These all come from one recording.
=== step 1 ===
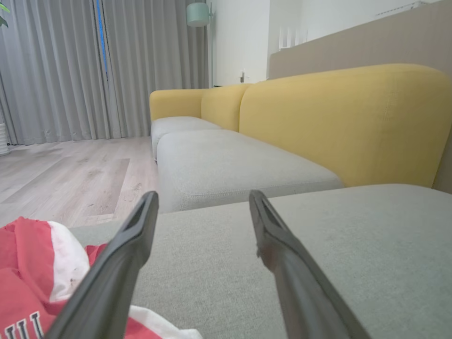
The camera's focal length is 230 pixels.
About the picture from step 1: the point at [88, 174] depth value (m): 1.76
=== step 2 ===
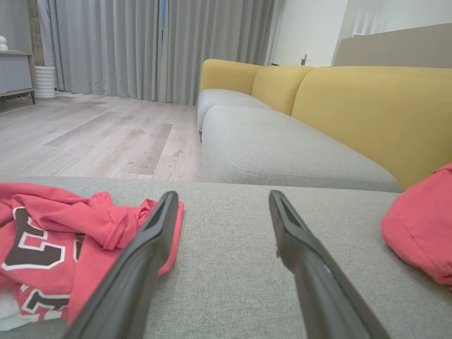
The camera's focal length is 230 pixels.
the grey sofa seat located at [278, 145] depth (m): 0.74
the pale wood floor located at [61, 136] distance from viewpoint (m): 1.57
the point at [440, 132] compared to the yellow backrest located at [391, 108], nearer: point at [440, 132]
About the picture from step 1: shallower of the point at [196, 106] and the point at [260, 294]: point at [260, 294]
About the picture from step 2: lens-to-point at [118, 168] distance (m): 1.24
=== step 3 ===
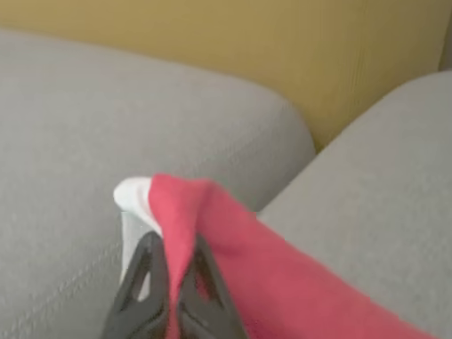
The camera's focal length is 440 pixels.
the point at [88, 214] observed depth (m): 0.37
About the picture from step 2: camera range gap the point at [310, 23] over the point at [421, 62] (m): 1.07
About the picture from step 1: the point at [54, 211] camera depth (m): 1.17
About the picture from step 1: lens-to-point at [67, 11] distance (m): 2.79
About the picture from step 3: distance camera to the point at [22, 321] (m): 0.30
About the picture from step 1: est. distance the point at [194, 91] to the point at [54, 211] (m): 2.10
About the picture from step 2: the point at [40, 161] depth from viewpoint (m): 1.19
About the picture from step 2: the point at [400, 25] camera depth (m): 1.48
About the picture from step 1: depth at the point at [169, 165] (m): 0.88
